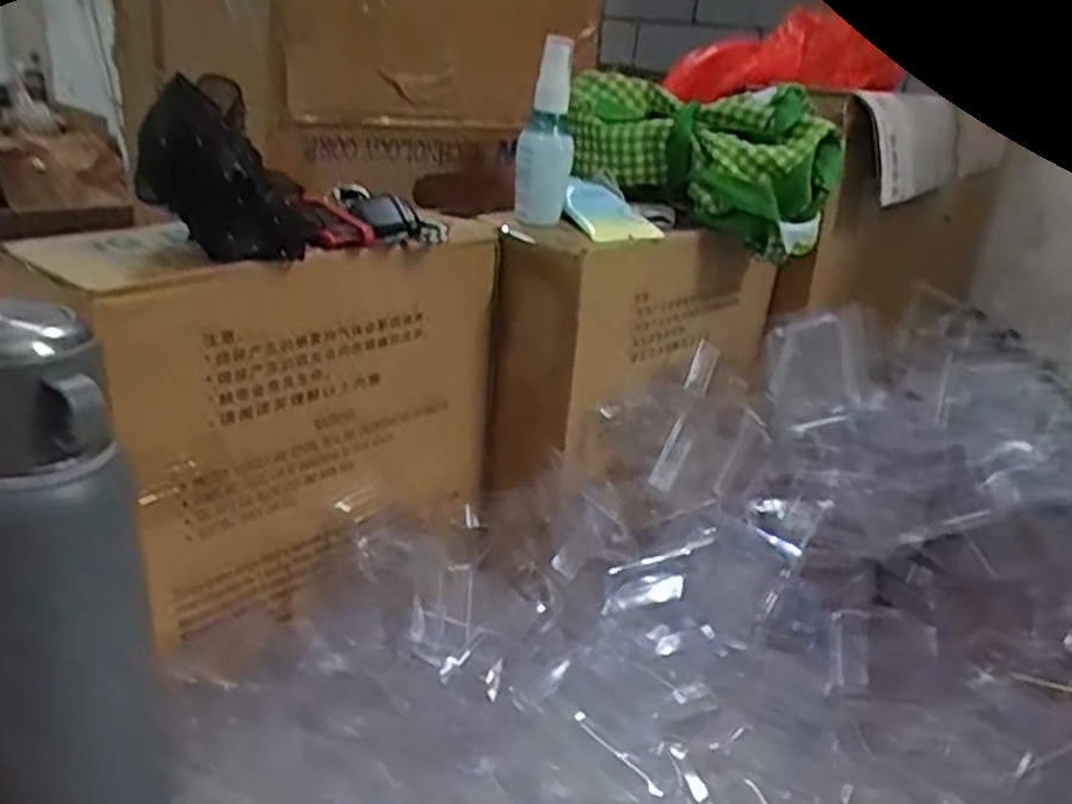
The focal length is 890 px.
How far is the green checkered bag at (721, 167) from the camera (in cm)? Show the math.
Opposite edges: (573, 158), (838, 179)
True size ≈ 20.4 cm
Size in pixels = √((838 − 573)² + (179 − 158)²) = 266 px
Depth = focal length × true size ÷ size in pixels = 890 × 20.4 ÷ 266 = 68.3 cm
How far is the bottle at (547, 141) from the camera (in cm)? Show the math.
Opposite edges: (549, 34), (542, 226)
True size ≈ 13.3 cm
Size in pixels = √((549 − 542)² + (226 − 34)²) = 192 px
Depth = focal length × true size ÷ size in pixels = 890 × 13.3 ÷ 192 = 61.7 cm
